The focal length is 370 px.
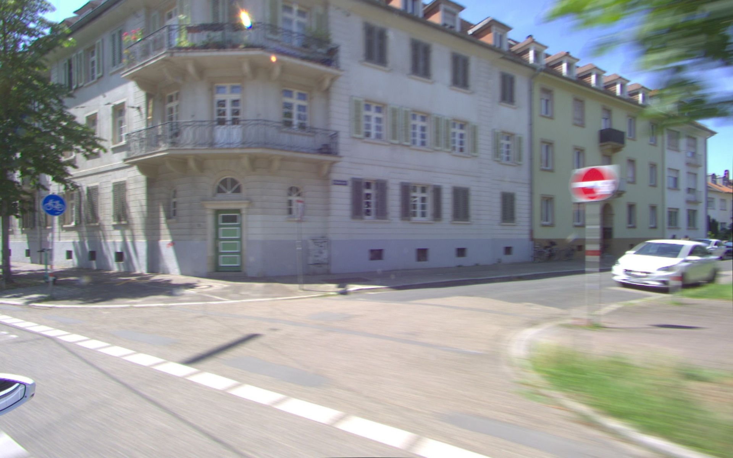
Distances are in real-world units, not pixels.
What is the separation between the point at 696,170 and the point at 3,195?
158 feet

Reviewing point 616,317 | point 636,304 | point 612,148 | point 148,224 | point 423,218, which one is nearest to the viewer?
point 616,317

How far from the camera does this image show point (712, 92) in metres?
2.61

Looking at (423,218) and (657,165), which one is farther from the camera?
(657,165)

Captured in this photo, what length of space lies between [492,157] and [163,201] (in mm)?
16323

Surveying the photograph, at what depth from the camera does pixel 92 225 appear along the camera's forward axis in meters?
18.0

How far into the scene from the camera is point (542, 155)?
77.6 feet

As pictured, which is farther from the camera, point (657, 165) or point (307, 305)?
point (657, 165)

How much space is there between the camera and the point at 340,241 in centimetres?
1545

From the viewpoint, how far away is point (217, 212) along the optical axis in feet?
47.3

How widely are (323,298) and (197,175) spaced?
7.31 metres

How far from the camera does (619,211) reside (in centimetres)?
2751

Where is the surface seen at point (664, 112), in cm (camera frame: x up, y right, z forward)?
(120, 301, 379)

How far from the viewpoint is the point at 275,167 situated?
13750mm

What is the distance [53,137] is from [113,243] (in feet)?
21.0

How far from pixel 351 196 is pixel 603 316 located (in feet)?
33.6

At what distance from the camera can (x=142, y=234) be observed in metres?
15.7

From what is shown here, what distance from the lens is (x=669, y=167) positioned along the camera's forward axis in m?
31.7

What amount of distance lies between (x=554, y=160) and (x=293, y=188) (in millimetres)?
17014

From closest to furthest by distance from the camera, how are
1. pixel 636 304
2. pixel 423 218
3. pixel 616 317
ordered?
1. pixel 616 317
2. pixel 636 304
3. pixel 423 218

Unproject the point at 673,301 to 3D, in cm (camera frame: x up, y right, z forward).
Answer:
(-149, 725, 887)

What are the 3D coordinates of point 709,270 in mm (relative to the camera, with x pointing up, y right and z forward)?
(-1049, 10950, 11995)

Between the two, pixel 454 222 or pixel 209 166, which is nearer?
pixel 209 166
